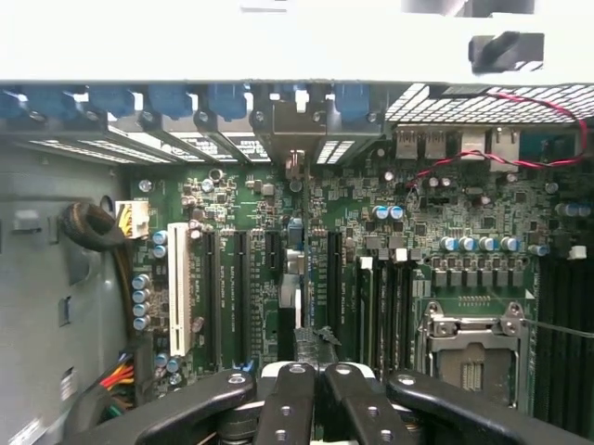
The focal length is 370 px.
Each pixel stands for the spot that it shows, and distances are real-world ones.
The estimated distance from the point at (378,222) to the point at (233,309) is 11.3 cm.
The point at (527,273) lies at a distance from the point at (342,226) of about 12.9 cm.
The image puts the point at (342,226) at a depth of 24.4 cm.
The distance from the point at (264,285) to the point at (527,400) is 19.8 cm.
